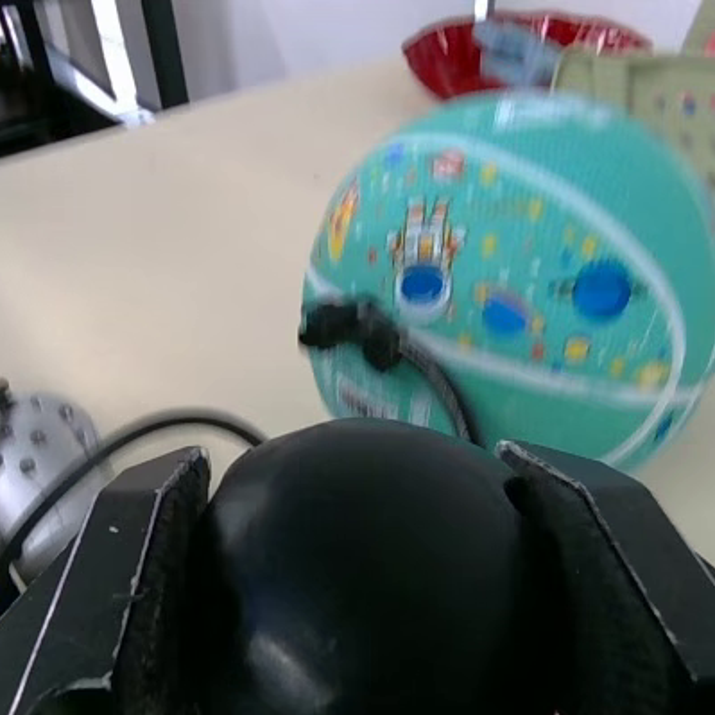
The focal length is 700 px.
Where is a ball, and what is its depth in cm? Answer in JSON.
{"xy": [538, 241], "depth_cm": 20.7}
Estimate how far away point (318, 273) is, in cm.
26.1
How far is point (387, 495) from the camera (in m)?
0.078
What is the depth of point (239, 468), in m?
0.090
